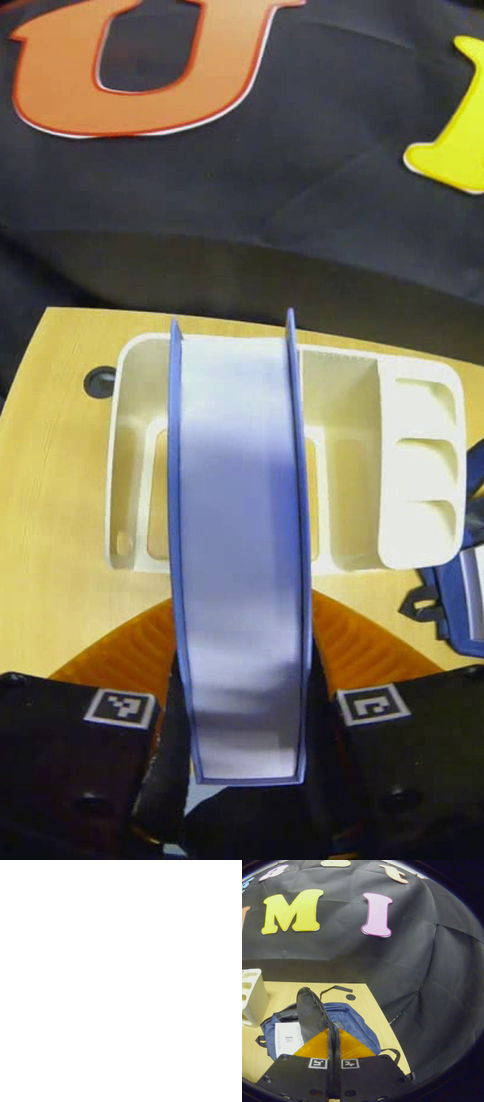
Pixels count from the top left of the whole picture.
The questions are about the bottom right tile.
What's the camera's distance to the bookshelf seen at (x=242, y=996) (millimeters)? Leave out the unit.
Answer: 229
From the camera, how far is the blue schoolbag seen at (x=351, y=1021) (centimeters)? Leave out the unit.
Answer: 41.2
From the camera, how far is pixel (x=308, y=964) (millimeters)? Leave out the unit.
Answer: 568
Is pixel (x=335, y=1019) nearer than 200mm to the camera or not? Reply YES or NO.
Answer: NO
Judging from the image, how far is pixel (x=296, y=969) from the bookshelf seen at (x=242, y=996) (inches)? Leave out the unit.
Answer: 14.6
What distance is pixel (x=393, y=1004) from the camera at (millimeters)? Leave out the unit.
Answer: 877
